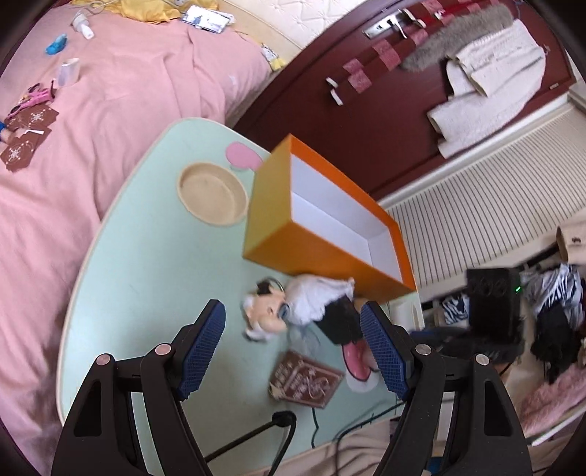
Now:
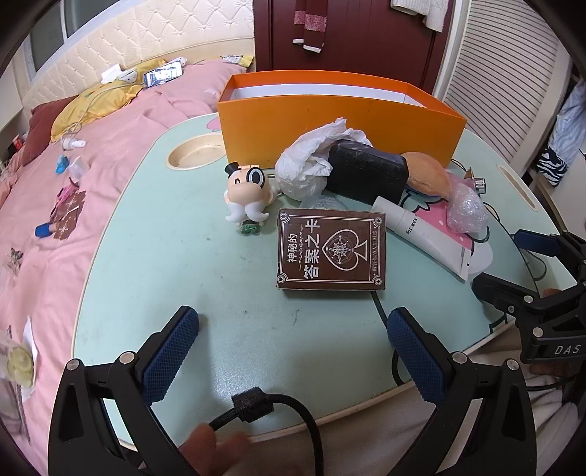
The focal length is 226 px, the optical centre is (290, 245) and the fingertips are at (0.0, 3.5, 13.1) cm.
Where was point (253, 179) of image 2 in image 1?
[282, 316]
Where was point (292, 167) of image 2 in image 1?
[306, 310]
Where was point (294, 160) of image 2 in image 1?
[309, 305]
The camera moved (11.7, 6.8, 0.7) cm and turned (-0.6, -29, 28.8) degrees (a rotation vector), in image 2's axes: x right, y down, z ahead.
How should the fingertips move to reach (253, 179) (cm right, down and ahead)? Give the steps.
Same point in image 1: (282, 316)
Lens distortion: small
With the camera's turn undone = (282, 316) rotated by (0.6, 29, -28.8) degrees = (443, 287)
Shift in x = 443 - 253 = 190 px
Pixels from centre = 443 - 290 = 153 px
Depth = (focal length * move right - pixels from centre * move ahead) / shift = (226 * 11.7 - 153 * 0.7) / 190 = (2644.2 - 107.1) / 190 = 2537.1 / 190 = 13.4 cm
Right of the camera ~ -2.3 cm
Down from the camera ~ -4.0 cm
Offset = (right, down, depth) - fingertips = (-2.3, -4.0, 13.4) - (0.0, 3.5, 13.1) = (-2.3, -7.5, 0.3) cm
Between the fingers? no
